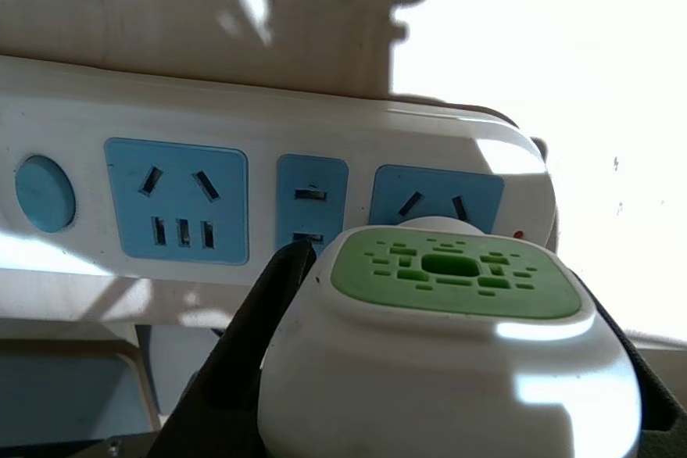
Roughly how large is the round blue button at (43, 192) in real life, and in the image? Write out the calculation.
Real size ~ 2.2 cm
Edges: (27, 158), (62, 229)
Apparent size = sqrt((62 - 27)**2 + (229 - 158)**2) = 79 px
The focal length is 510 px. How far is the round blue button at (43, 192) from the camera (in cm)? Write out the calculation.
Distance from the camera = focal length * real size / apparent size = 510 * 2.2 / 79 = 14.2 cm
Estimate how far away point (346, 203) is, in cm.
14.9
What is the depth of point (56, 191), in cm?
14.5
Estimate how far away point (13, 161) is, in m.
0.141
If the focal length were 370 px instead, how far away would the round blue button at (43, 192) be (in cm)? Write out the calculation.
Distance from the camera = focal length * real size / apparent size = 370 * 2.2 / 79 = 10.3 cm
